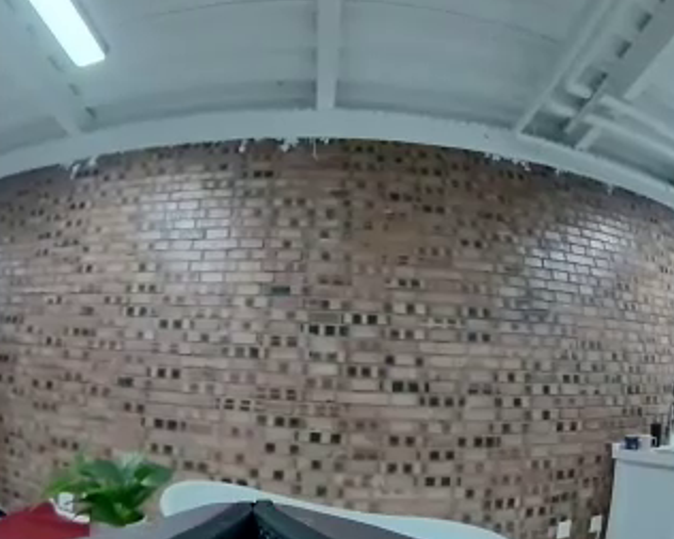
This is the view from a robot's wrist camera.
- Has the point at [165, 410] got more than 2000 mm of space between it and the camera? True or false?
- false
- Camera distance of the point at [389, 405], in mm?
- 1628 mm
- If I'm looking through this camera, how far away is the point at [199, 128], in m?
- 2.192 m
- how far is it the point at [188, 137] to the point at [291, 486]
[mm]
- 2393 mm
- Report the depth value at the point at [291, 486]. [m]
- 1.406 m
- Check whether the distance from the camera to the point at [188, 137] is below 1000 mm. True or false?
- false
